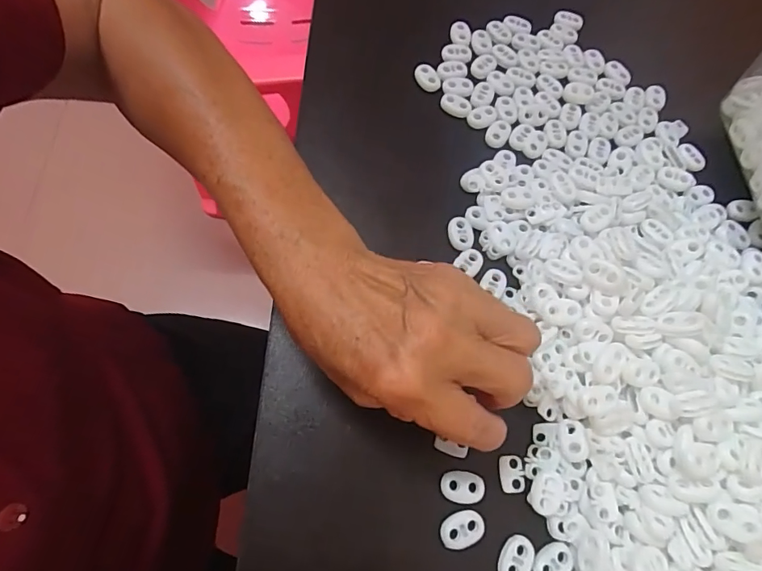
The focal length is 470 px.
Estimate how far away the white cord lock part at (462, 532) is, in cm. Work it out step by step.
Edges: (439, 530), (485, 530)
Real size ≈ 2.3 cm
Size in the image = 485 − 439 = 46 px
Distance from the camera = focal length × real size / size in the image = 470 × 2.3 / 46 = 23.5 cm
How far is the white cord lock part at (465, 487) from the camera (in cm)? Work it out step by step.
Edges: (440, 487), (485, 487)
Real size ≈ 2.3 cm
Size in the image = 485 − 440 = 45 px
Distance from the camera = focal length × real size / size in the image = 470 × 2.3 / 45 = 24.0 cm
